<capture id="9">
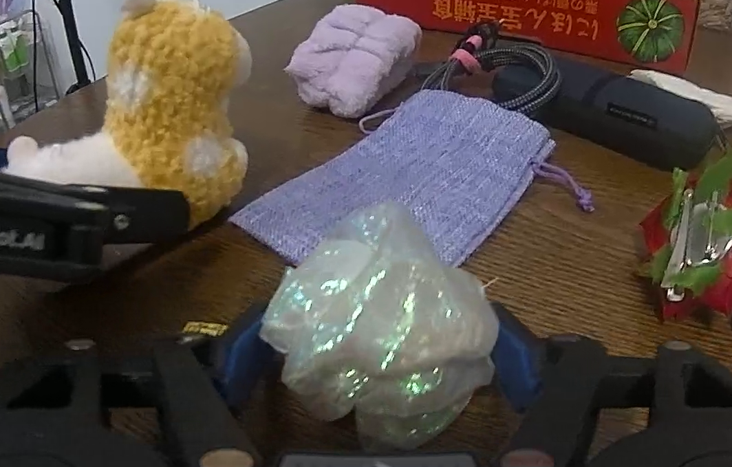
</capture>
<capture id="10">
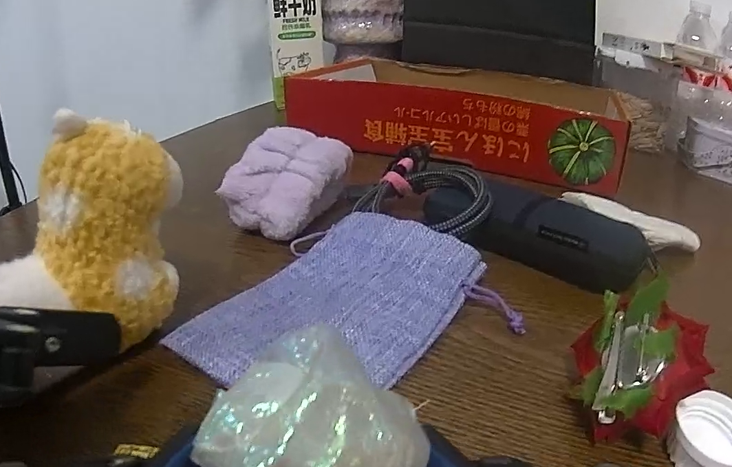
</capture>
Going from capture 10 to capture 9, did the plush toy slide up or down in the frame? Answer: Up.
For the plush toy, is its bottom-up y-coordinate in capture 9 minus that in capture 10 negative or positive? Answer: Positive.
